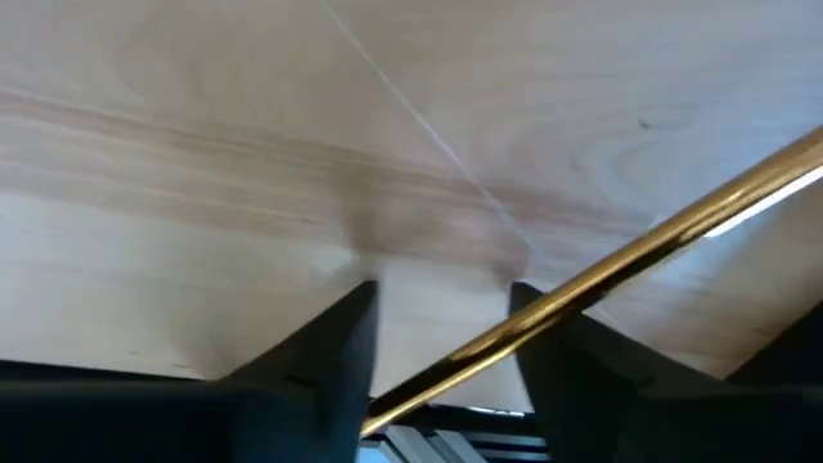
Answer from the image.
**distance from fingertips to the gold holder at column 643, row 251 in cm? Roughly is fine. Answer in JSON.**
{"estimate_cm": 5}

